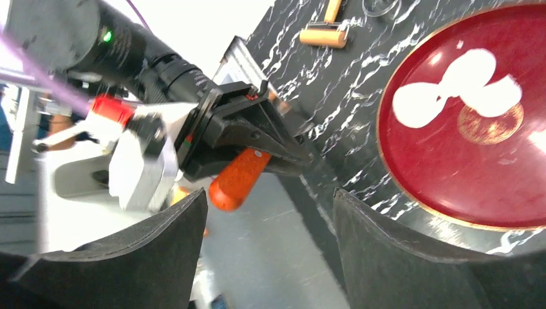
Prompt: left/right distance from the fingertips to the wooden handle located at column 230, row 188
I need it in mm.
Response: left by 21 mm

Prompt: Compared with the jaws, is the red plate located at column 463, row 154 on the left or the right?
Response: right

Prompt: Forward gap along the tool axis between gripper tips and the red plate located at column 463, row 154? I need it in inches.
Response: approx. 6.9 in

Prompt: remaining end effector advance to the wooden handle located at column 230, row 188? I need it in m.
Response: approx. 0.024 m

